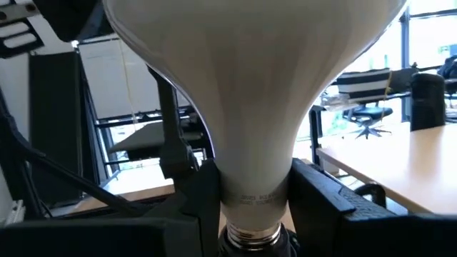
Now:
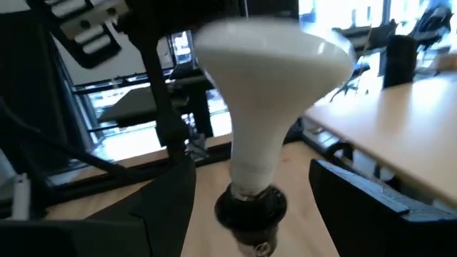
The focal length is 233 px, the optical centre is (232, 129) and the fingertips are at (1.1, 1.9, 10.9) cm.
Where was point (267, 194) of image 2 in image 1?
[283, 242]
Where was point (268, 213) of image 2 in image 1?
out of view
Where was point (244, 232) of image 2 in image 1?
out of view
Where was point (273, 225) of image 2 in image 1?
out of view
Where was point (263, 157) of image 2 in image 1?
[263, 178]
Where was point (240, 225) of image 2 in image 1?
out of view
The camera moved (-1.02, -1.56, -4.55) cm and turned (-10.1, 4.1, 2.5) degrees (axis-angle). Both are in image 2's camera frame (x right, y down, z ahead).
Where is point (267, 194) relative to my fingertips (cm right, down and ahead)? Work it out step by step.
Match in image 1: (283, 242)
Lens distortion: small
Without the rotation = (283, 242) rotated by (10.1, -4.1, -2.5) degrees = (267, 192)
Disparity in y = 192 - 194 = -2 px, too small to triangulate
Depth ≈ 17.3 cm
Right of the camera = (x - centre x) × depth / focal length = (267 - 232) × 17.3 / 233 = 2.6 cm
Down from the camera = (y - centre y) × depth / focal length = (194 - 129) × 17.3 / 233 = 4.8 cm
Offset = (right, down, depth) - fingertips = (2.6, 4.8, 17.3) - (1.1, 1.9, 10.9) = (1.5, 2.9, 6.4) cm
Between the fingers? no
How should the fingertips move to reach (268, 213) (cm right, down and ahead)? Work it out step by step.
Match in image 1: out of view, so can't triangulate
Depth ≈ 17.4 cm
Right of the camera = (x - centre x) × depth / focal length = (268 - 232) × 17.4 / 233 = 2.7 cm
Down from the camera = (y - centre y) × depth / focal length = (213 - 129) × 17.4 / 233 = 6.3 cm
Offset = (right, down, depth) - fingertips = (2.7, 6.3, 17.4) - (1.1, 1.9, 10.9) = (1.6, 4.4, 6.5) cm
Between the fingers? no
